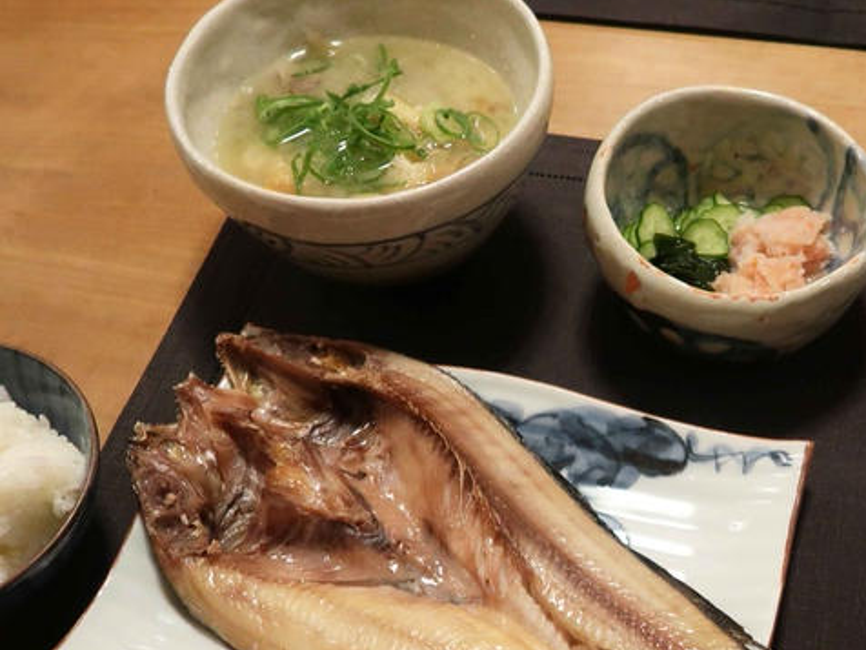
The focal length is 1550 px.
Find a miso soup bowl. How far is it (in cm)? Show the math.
Position in the image: (344, 15)
Opposite edges: (166, 91), (548, 121)
Size in the image = √((548 - 166)² + (121 - 91)²) = 383 px
Actual size ≈ 13.2 cm
Distance from the camera = focal length × actual size / size in the image = 1550 × 13.2 / 383 = 53.4 cm
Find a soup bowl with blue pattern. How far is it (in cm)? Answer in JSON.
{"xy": [741, 177], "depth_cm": 57.6}
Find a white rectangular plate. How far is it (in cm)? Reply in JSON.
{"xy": [623, 483], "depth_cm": 51.1}
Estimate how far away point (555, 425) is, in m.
0.52
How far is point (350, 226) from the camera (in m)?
0.49
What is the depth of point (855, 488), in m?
0.53
